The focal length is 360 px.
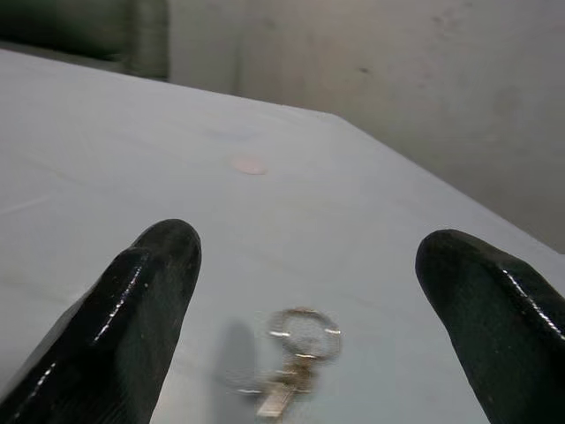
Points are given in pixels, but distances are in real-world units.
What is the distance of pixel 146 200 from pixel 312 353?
198mm

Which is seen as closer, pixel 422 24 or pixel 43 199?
pixel 43 199

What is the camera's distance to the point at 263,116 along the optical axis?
761mm

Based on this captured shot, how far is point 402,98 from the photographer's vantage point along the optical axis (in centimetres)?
88.6

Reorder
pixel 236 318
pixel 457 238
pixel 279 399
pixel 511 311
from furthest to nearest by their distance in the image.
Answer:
pixel 236 318 → pixel 279 399 → pixel 457 238 → pixel 511 311

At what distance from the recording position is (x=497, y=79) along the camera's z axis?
32.62 inches

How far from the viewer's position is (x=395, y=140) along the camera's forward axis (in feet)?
2.943

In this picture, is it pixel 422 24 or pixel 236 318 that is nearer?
pixel 236 318

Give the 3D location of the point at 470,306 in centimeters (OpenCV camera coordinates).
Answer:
(4.1, 2.1, 7.9)

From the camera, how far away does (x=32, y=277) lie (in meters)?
0.212

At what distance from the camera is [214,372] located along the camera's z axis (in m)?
0.190

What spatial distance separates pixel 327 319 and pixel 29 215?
0.230m

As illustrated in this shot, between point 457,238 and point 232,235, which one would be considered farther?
point 232,235

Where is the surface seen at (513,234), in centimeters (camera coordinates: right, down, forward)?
(32.7, 3.2, 50.8)

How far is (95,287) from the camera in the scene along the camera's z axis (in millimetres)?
65

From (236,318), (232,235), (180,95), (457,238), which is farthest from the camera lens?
(180,95)

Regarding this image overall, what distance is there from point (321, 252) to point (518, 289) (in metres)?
0.254

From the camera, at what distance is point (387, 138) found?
0.908 meters

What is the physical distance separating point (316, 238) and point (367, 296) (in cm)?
8.0

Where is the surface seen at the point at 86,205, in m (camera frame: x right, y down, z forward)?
(-0.164, -0.006, 0.287)

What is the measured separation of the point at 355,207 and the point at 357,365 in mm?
235

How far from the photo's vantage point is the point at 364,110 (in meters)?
0.957

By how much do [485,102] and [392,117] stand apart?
21.2 cm
